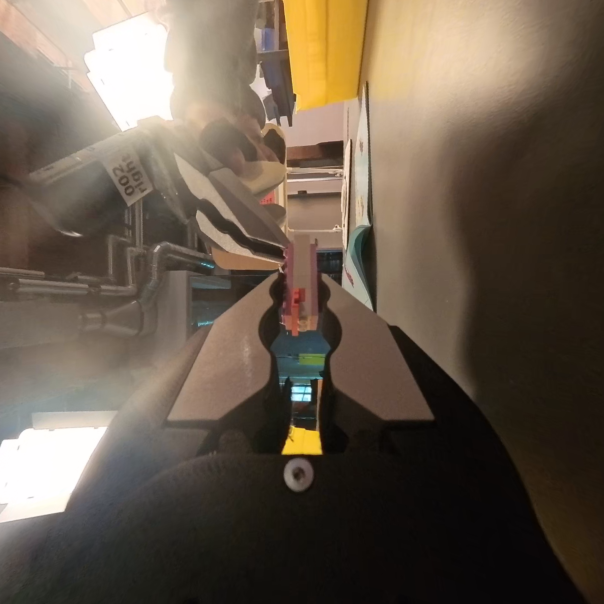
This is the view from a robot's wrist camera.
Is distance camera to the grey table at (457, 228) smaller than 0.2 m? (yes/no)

yes

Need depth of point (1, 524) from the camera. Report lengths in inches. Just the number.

28.5

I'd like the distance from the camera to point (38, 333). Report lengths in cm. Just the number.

186.3

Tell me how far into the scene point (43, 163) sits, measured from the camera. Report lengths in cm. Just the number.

216.4

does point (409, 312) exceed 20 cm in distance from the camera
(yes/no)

no

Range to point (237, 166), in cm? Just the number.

18.3

